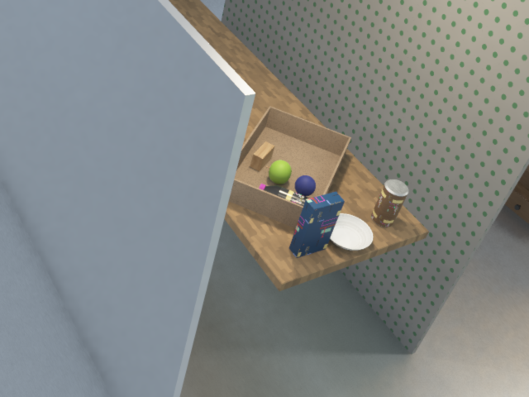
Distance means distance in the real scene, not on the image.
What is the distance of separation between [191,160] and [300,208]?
1.604 ft

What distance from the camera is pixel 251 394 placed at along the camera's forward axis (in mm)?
2258

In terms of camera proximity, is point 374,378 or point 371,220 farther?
point 374,378

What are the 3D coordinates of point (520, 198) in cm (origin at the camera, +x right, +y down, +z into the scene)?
(119.8, -0.2, 325.0)

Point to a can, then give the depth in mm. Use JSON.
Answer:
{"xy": [389, 203], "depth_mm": 1828}

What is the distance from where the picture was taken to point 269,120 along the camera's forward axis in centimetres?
209.3

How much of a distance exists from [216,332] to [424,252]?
767 millimetres

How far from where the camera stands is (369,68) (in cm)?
237.4

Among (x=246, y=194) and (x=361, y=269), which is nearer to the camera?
(x=246, y=194)

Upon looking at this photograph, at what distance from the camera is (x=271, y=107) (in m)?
2.064

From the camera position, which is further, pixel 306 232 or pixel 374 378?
pixel 374 378

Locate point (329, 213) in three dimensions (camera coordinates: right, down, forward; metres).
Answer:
(0.155, 0.037, 1.663)

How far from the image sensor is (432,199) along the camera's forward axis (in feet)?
7.447

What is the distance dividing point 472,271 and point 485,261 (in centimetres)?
10.8

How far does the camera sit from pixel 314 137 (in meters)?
2.075

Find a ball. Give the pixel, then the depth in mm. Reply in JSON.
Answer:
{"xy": [305, 185], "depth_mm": 1819}

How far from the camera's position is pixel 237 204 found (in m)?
1.823

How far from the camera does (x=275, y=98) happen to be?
7.376ft

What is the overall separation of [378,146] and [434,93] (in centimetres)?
32.6
